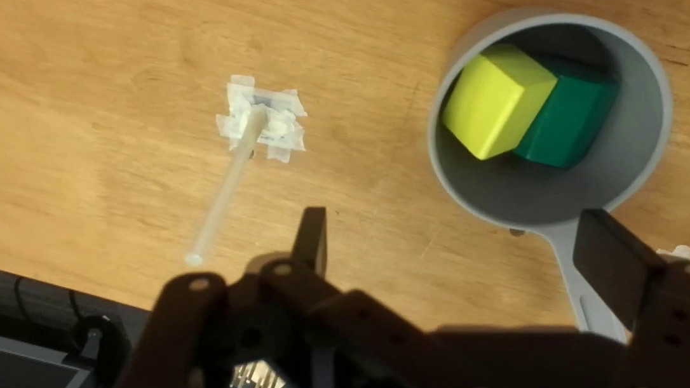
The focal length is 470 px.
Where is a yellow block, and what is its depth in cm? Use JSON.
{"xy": [503, 87], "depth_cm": 16.9}
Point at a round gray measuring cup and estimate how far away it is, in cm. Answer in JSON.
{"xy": [523, 195], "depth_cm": 20.6}
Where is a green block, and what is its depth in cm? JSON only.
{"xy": [565, 127], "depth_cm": 19.0}
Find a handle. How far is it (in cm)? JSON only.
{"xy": [556, 233], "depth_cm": 19.3}
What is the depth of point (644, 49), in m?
0.153
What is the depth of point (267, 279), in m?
0.111
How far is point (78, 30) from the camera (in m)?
0.239
